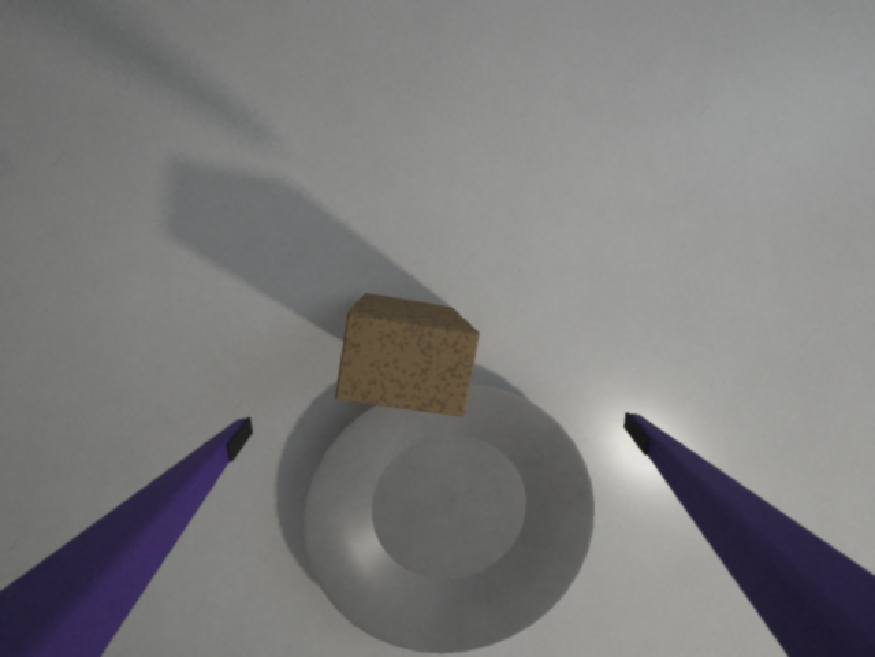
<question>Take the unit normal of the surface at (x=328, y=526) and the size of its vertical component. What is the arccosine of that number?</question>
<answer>26°.</answer>
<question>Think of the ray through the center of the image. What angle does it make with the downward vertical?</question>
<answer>10°.</answer>
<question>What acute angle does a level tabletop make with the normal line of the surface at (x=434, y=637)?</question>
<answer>64°.</answer>
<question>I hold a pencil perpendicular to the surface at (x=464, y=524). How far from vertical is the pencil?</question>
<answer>0°.</answer>
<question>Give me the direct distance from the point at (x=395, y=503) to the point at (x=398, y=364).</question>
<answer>14 centimeters.</answer>
